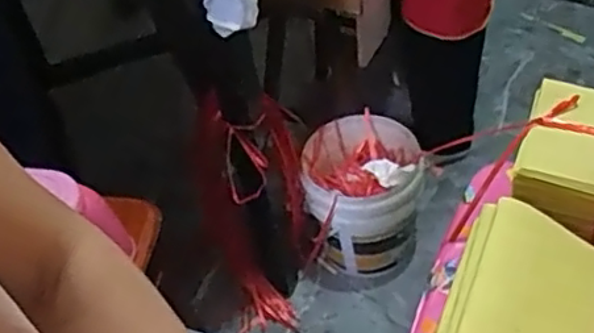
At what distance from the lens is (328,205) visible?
1.478 meters

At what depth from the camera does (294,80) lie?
2.551 m

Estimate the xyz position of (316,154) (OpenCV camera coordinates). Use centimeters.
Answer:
(4.5, -2.3, 156.4)

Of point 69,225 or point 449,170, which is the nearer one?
point 69,225

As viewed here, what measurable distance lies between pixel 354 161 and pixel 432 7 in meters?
0.376

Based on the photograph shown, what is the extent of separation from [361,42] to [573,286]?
3.765 ft

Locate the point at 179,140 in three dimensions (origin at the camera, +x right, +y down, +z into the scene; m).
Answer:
(-0.260, -0.057, 1.736)

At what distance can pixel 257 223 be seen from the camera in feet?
5.558

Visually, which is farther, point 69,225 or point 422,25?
point 422,25

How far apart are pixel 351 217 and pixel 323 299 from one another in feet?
0.764

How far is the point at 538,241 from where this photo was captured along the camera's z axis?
588mm

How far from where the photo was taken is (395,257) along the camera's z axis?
1596mm

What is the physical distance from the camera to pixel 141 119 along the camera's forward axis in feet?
5.729

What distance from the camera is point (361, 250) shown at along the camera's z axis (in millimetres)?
1534

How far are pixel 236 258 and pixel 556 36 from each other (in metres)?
1.081

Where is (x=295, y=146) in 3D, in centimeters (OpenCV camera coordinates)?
(0.1, -3.7, 146.3)

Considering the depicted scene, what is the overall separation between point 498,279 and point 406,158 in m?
1.003

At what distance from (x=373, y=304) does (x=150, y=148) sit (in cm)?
62.1

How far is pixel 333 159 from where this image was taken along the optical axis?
1.575 m

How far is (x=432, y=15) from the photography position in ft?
5.332
